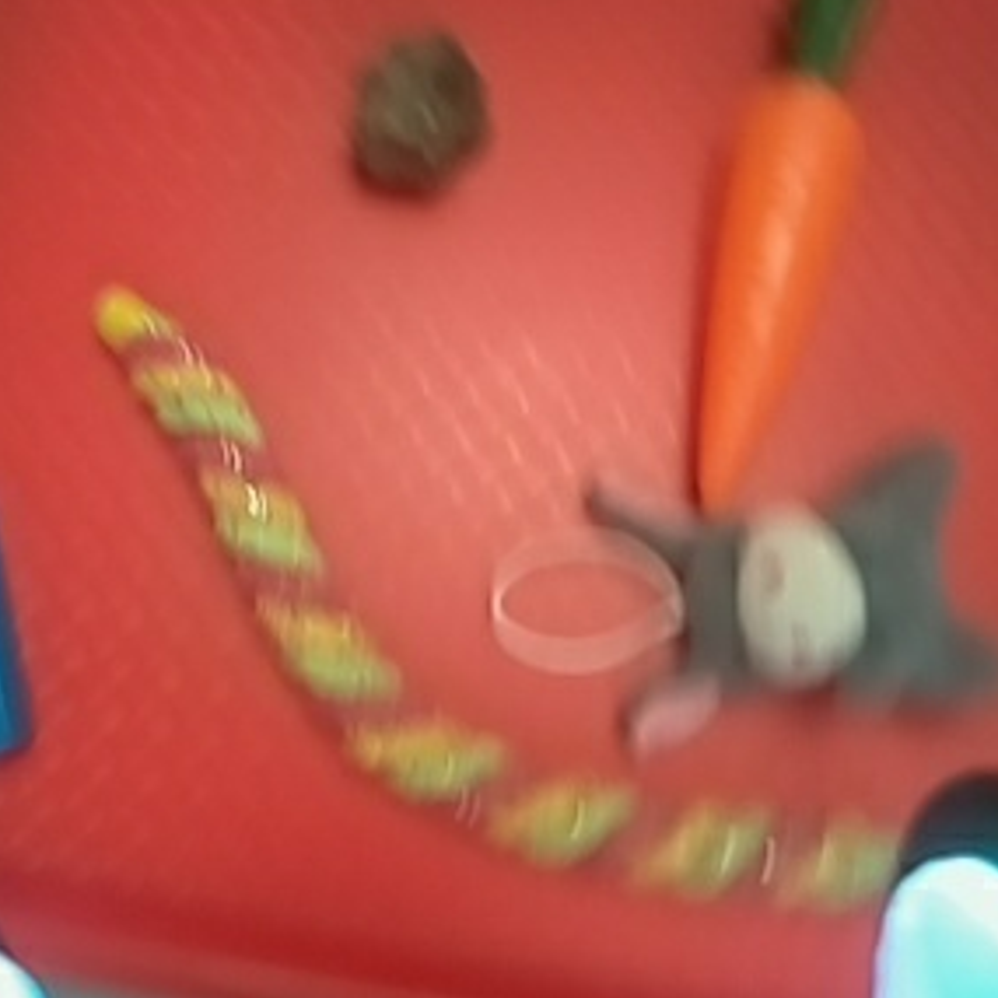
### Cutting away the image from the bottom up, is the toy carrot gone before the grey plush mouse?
No

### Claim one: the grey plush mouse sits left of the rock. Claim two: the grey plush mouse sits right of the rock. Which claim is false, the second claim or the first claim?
The first claim

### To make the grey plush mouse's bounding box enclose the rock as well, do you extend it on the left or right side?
Left

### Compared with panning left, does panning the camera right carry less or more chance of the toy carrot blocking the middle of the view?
More

